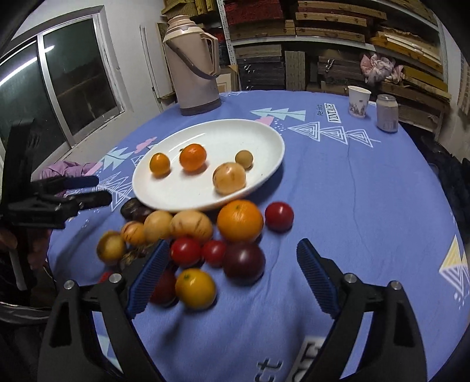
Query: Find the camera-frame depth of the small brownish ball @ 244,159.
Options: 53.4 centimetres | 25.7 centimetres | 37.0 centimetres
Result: 25.7 centimetres
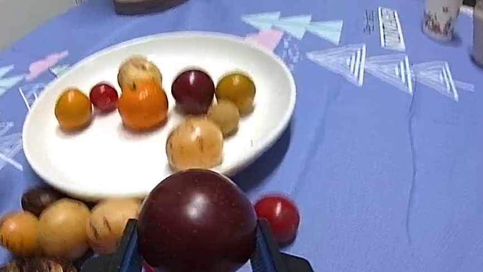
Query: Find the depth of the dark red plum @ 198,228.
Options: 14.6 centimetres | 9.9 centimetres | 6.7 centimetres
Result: 9.9 centimetres
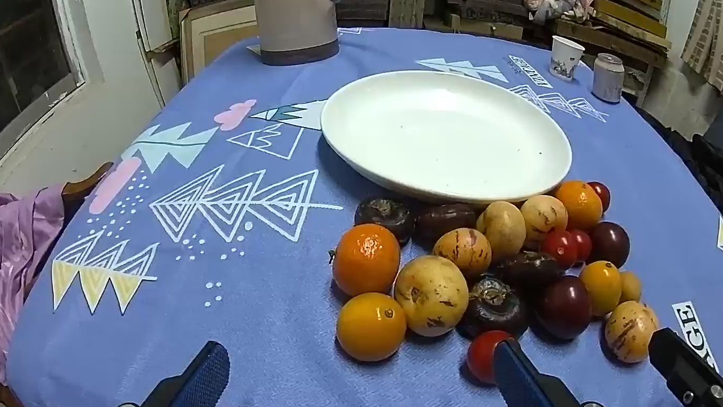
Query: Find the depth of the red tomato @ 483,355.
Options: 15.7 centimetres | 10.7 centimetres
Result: 15.7 centimetres
